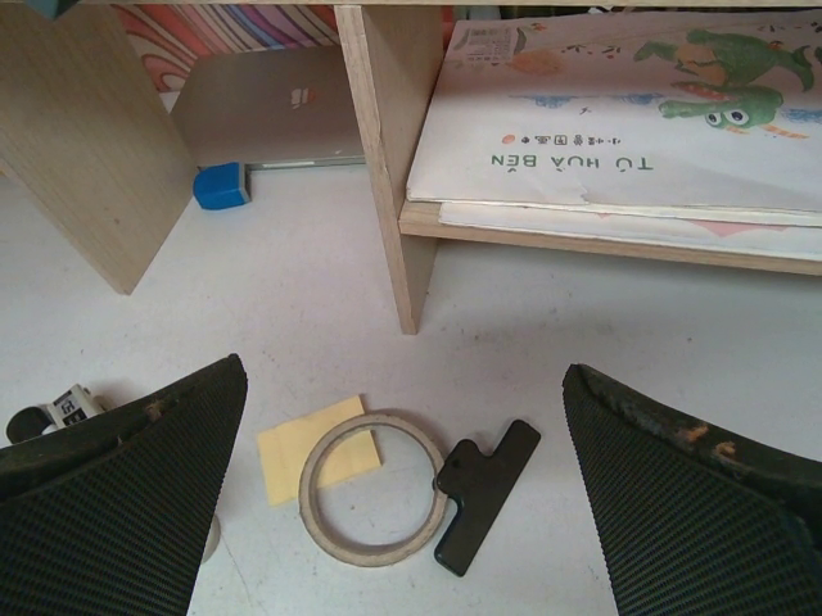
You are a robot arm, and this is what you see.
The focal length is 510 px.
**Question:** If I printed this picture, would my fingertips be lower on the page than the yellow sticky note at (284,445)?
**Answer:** No.

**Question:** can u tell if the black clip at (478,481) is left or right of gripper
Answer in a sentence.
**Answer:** With respect to the fingers, the black clip at (478,481) is located on the right.

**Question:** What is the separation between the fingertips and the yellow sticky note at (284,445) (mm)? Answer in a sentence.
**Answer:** Right now, the yellow sticky note at (284,445) is 223mm from the gripper tips.

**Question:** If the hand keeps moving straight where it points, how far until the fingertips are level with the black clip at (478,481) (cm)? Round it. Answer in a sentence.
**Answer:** Ignoring sideways offset, the black clip at (478,481) is ahead of the fingertips along the gripper's pointing direction by 4cm.

